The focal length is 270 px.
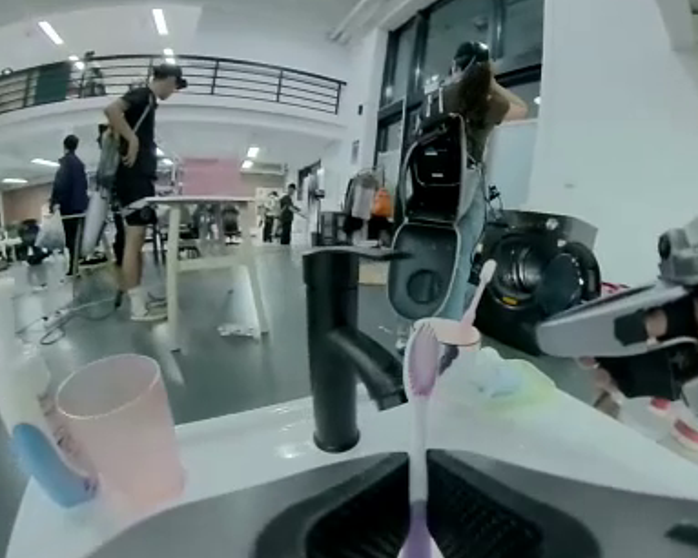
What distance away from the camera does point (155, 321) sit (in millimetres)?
1719

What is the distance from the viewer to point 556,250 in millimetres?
1224

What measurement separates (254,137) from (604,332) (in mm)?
6647

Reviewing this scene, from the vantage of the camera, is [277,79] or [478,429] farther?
[277,79]

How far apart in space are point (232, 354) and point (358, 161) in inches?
181.02

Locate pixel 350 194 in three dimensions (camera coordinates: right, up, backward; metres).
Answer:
(0.005, 1.474, -4.775)

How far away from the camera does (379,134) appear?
4945 millimetres

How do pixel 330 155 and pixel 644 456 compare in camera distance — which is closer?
pixel 644 456

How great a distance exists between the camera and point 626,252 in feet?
4.51

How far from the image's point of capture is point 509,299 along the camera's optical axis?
1531mm

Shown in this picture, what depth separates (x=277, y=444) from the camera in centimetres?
23.3

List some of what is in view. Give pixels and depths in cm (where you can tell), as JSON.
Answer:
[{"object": "faucet", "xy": [336, 349], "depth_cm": 18.7}, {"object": "empty cup", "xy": [119, 425]}]

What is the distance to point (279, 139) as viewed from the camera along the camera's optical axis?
578.3cm

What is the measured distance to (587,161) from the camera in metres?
1.60

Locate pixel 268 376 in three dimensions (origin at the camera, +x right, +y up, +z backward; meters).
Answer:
(-0.370, -0.426, -1.191)

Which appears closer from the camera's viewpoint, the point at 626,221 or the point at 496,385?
the point at 496,385

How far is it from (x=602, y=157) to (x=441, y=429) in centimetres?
246.6

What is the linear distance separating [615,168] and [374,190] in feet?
11.43
